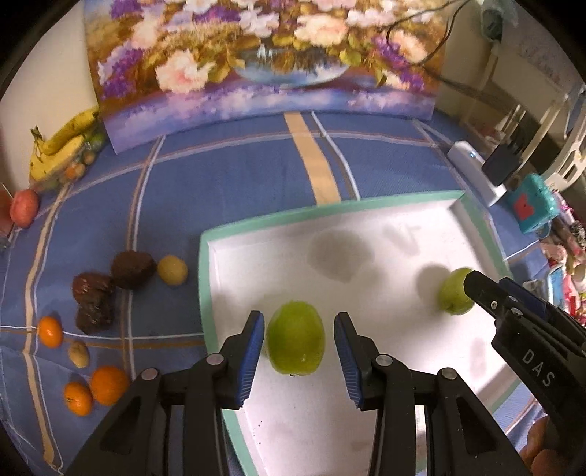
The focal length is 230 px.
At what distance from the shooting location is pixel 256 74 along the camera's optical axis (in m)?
0.234

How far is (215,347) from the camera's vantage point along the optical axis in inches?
5.26

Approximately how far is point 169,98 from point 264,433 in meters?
0.406

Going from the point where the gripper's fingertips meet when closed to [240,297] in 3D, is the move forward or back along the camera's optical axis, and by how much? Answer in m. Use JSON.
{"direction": "forward", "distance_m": 0.042}

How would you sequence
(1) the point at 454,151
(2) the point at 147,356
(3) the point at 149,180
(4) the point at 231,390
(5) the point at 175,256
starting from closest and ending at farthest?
(4) the point at 231,390
(2) the point at 147,356
(5) the point at 175,256
(3) the point at 149,180
(1) the point at 454,151

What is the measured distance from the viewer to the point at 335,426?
0.431 feet

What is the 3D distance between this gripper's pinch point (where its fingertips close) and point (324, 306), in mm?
48

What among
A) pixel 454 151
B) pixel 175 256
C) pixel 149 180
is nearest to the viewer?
pixel 175 256

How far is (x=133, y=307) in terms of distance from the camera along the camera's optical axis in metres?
0.162

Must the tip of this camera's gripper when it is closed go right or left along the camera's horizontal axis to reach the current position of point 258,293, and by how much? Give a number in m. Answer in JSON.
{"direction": "left", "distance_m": 0.030}

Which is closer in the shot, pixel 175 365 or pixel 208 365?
pixel 208 365

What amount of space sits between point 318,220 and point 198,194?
0.418 ft

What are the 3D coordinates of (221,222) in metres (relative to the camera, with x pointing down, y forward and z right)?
(-0.033, 0.199, -0.070)

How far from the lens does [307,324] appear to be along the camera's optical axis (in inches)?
5.02

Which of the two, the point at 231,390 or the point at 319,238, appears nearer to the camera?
the point at 231,390

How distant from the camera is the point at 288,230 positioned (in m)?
0.190

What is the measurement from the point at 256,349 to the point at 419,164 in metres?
0.303

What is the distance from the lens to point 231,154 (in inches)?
9.50

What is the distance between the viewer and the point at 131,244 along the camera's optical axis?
186 mm

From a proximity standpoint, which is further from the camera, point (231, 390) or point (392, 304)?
point (392, 304)

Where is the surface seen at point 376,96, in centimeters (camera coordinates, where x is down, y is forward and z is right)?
(-26.9, 28.6, 13.4)

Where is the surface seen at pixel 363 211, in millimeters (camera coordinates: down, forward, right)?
(-42, 196, 61)

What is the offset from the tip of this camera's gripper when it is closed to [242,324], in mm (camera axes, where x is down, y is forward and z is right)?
(16, 32, -41)

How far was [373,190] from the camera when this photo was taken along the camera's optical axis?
0.223m

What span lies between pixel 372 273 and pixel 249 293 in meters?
0.105

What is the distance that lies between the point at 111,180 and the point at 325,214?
0.299m

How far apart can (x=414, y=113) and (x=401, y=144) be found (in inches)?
5.00
